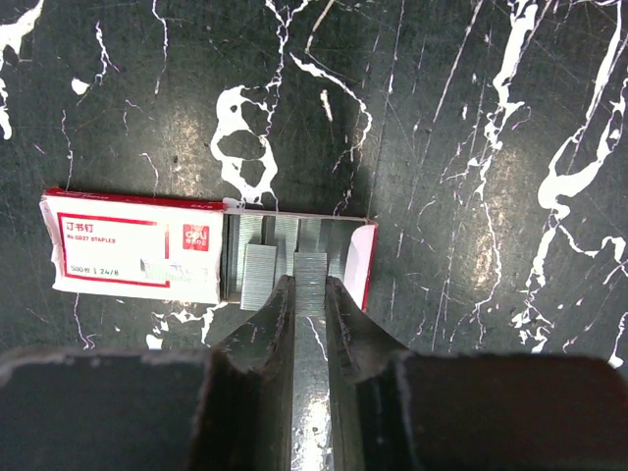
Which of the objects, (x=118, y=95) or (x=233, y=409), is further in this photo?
(x=118, y=95)

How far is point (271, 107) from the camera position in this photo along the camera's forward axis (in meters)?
0.143

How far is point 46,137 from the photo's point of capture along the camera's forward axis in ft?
0.476

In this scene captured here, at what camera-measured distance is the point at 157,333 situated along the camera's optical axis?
0.171m

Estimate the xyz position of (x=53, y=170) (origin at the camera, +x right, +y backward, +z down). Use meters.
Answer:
(-0.104, -0.149, -0.027)

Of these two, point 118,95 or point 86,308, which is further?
point 86,308

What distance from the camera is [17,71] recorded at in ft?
0.453

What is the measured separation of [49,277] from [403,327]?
15.5 centimetres

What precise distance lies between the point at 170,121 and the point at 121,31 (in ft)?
0.110

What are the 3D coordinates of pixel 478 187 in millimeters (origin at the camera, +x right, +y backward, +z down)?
(64, -153, -21)

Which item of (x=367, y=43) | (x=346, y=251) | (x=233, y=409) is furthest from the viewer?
(x=346, y=251)

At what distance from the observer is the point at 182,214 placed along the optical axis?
14.5 centimetres

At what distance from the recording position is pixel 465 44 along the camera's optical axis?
137 mm

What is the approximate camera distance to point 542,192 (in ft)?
0.504

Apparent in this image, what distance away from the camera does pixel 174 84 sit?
140 millimetres

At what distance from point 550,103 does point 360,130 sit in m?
0.072

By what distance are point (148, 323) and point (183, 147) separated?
0.079 meters

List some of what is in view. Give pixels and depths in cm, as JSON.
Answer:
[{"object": "red-and-white cardboard staple box", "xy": [131, 258], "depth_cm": 14.9}]
